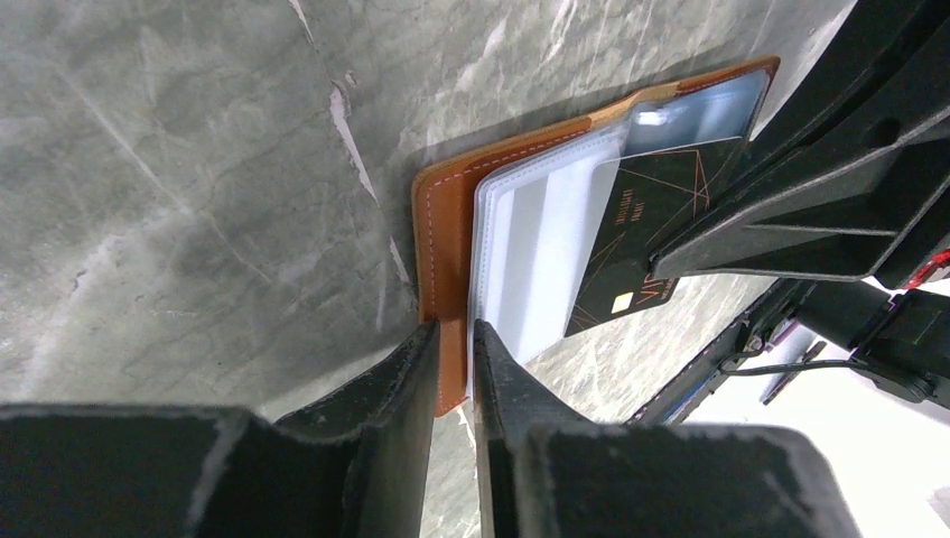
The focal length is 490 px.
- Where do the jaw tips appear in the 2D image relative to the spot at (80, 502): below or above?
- In the 2D image, the jaw tips are above the spot at (80, 502).
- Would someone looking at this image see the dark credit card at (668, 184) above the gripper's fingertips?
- Yes.
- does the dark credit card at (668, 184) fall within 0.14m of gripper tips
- Yes.
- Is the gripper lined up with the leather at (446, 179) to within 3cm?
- No.
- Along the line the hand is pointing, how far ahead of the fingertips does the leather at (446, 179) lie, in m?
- Around 0.009m to go.
